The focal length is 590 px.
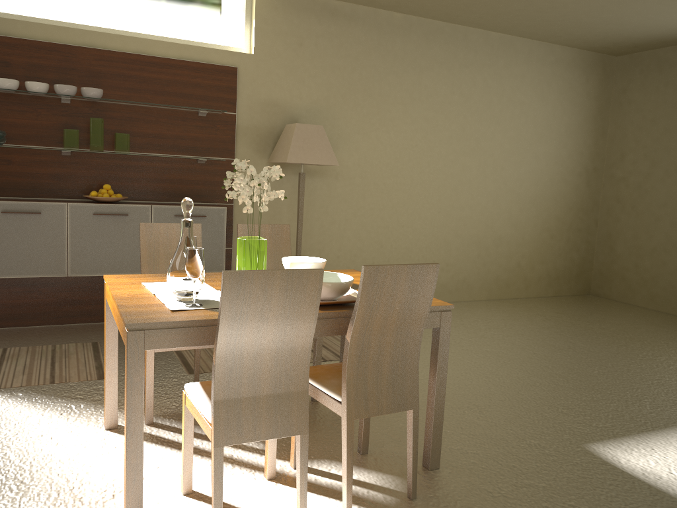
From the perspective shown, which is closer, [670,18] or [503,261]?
[670,18]

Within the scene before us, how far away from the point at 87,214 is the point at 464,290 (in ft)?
13.4

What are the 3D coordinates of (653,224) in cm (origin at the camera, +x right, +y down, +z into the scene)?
(366, -34, 681)

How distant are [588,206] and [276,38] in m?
4.46

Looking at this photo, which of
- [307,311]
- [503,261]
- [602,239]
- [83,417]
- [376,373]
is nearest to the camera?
[307,311]

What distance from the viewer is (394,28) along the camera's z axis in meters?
5.86

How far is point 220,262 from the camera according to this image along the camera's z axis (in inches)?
198

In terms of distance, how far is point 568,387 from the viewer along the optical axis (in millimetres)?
3995

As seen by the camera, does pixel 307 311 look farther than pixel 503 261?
No

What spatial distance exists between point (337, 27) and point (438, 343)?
12.9 feet

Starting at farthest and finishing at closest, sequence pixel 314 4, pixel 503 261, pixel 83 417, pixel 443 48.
1. pixel 503 261
2. pixel 443 48
3. pixel 314 4
4. pixel 83 417

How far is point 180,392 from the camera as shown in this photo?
354cm

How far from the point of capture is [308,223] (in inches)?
226

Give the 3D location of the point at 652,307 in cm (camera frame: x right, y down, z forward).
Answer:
(366, 63, 683)

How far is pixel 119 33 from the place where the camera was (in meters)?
4.87

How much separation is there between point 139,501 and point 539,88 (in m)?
6.20

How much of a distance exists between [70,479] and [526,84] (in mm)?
6059

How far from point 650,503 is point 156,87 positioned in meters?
4.49

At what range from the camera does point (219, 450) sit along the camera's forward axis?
2032mm

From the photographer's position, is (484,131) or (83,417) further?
(484,131)

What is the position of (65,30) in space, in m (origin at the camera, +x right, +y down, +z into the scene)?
(-2.15, -1.76, 4.61)

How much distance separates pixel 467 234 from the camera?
6612 mm

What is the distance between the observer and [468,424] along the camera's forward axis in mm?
3299
